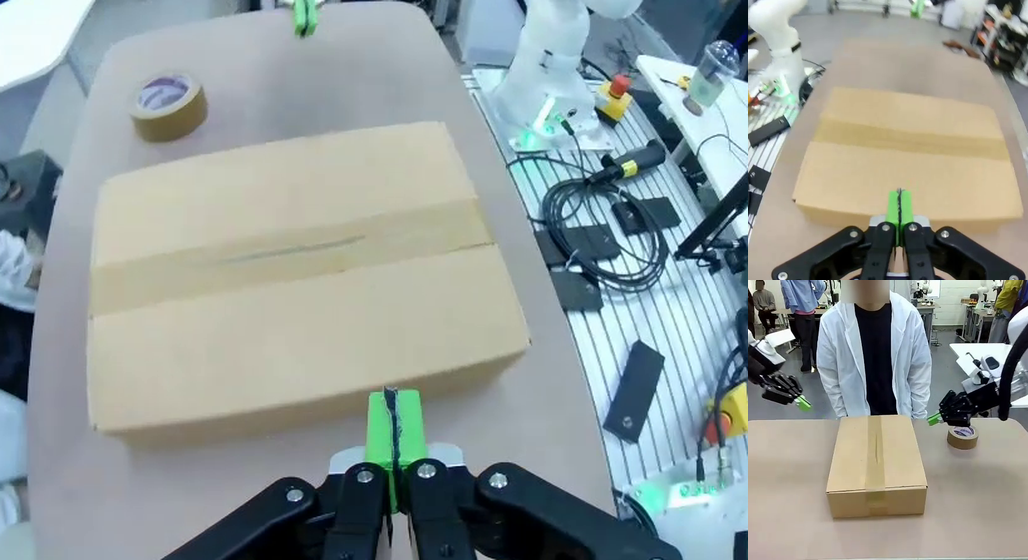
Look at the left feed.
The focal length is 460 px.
### How far are the floor at (656, 41) and the surface at (238, 58) from each other?
Around 3299 millimetres

### how far away is the carton at (297, 266) from the tape roll at (170, 102)
Around 358 millimetres

### Compute the depth of the floor at (656, 41) in camera coordinates.
Around 2548 millimetres

### Which of the carton at (297, 266) or the tape roll at (170, 102) is the shorter distance from the camera?
The carton

### In this picture, how far from the camera is the surface at (672, 6)?
Around 2415 millimetres

### By how much does the camera's distance to the surface at (238, 58) exceed its distance to the surface at (529, 318)?
Around 182 millimetres

### Give me the range from the camera to the surface at (35, 531).
Around 317 millimetres

### Could you estimate how much farther the surface at (663, 109) is from the camera than the surface at (60, 275)?
Around 621 millimetres

